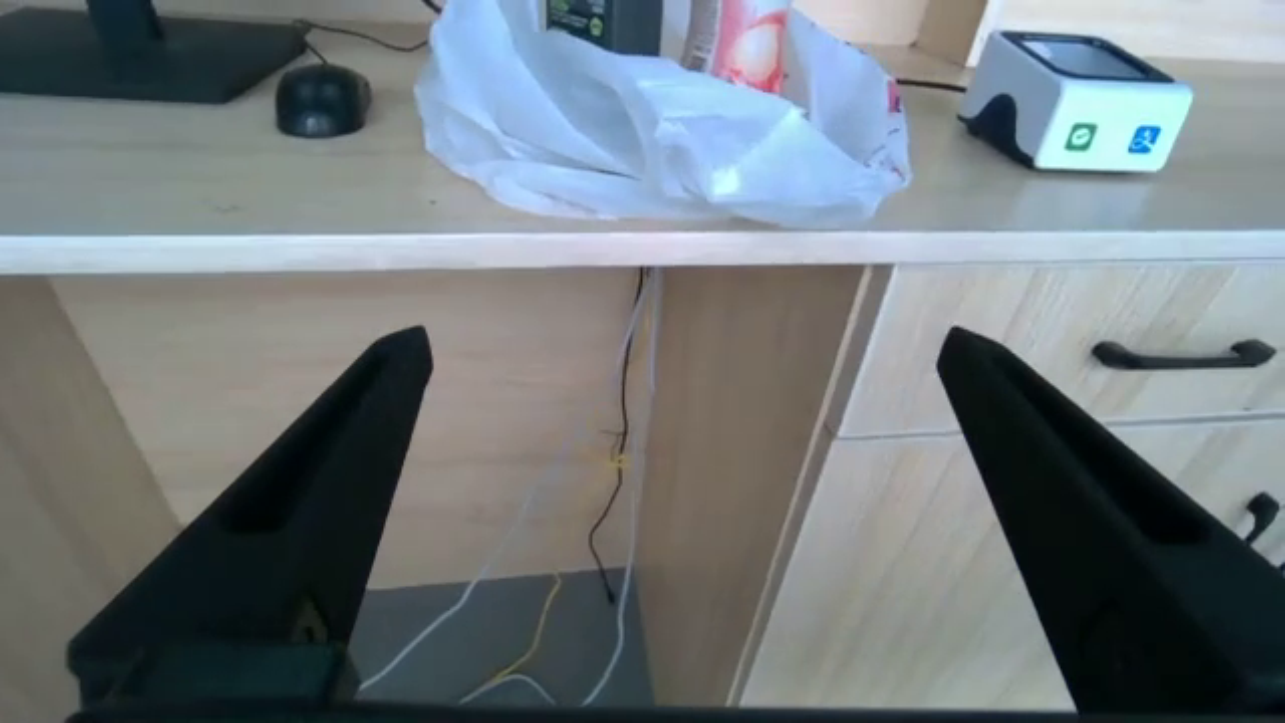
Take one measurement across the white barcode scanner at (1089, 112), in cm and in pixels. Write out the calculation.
Real size ~ 13.3 cm
Edges: (979, 66), (1172, 147)
Size in pixels = sqrt((1172 - 979)**2 + (147 - 66)**2) = 209 px
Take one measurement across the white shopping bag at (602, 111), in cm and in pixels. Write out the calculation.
Real size ~ 29.6 cm
Edges: (417, 103), (907, 125)
Size in pixels = sqrt((907 - 417)**2 + (125 - 103)**2) = 490 px
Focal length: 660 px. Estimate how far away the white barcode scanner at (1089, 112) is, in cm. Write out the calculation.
Distance from the camera = focal length * real size / size in pixels = 660 * 13.3 / 209 = 42.0 cm
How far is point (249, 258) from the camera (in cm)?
29.3
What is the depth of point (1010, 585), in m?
0.574
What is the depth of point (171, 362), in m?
0.807
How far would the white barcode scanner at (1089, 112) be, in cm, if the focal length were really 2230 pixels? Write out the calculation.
Distance from the camera = focal length * real size / size in pixels = 2230 * 13.3 / 209 = 141.9 cm
